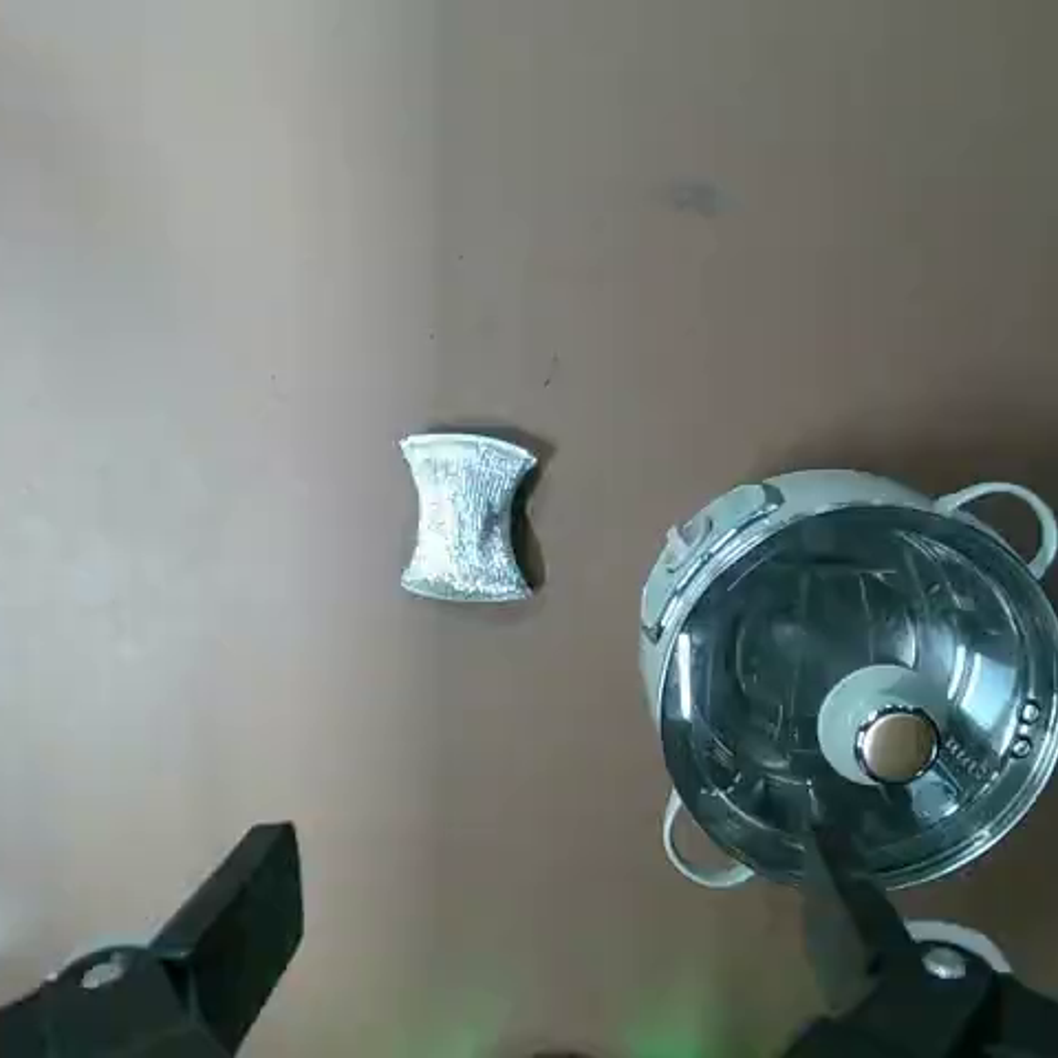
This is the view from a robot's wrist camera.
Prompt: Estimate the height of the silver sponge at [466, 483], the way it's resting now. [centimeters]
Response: 1.8 cm.

